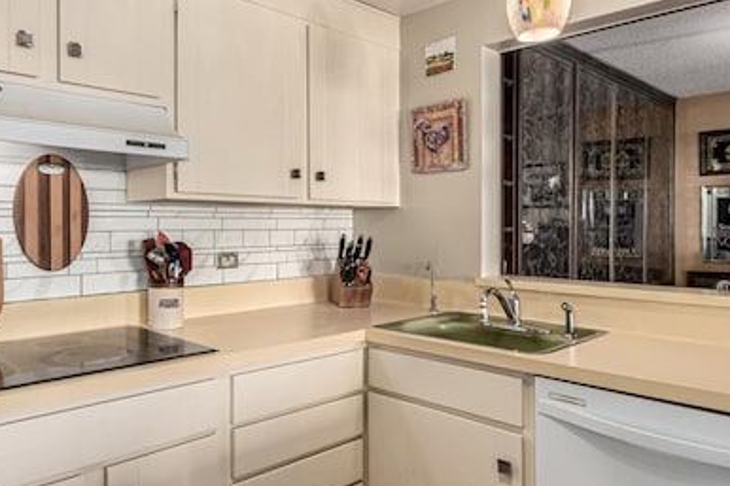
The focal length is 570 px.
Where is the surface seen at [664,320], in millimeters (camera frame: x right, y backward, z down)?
(986, -2108, 255)

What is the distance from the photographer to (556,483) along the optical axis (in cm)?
170

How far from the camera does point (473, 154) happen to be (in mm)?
2533

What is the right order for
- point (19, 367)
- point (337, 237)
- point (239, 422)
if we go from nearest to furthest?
point (19, 367) < point (239, 422) < point (337, 237)

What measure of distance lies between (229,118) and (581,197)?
1.83 metres

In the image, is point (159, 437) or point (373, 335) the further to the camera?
point (373, 335)

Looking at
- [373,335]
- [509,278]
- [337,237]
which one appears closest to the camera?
[373,335]

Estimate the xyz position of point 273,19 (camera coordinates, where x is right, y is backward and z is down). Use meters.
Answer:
(-0.36, -2.17, -0.88)

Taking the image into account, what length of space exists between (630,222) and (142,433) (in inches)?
102

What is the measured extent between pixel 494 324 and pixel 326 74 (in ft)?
4.01

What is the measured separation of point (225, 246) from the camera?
7.78ft

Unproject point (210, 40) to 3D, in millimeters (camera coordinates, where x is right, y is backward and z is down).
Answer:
(-554, -1952, -726)

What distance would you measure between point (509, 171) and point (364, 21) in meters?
0.94

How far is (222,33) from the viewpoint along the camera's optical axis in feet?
6.52

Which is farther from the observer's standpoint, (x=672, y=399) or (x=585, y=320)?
(x=585, y=320)

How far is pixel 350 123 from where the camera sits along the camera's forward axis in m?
2.52

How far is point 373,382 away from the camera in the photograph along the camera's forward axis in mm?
2094

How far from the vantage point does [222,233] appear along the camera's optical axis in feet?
7.73

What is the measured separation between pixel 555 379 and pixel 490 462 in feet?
1.10

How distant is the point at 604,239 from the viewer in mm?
3037

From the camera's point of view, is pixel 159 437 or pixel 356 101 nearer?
pixel 159 437

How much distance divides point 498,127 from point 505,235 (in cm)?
47

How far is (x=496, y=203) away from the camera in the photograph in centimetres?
259
